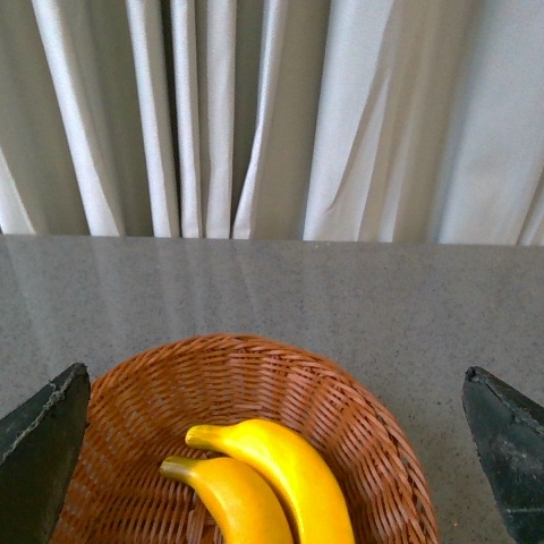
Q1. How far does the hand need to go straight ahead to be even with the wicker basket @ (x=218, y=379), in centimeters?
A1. 19.8 centimeters.

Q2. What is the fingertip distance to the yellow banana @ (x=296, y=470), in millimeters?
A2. 201 millimeters.

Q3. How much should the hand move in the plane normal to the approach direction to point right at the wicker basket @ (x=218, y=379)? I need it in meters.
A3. Left 0.026 meters / down 0.183 meters.

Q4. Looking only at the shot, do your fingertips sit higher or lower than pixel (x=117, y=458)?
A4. Higher.

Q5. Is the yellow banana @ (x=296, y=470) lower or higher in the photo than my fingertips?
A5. Lower.

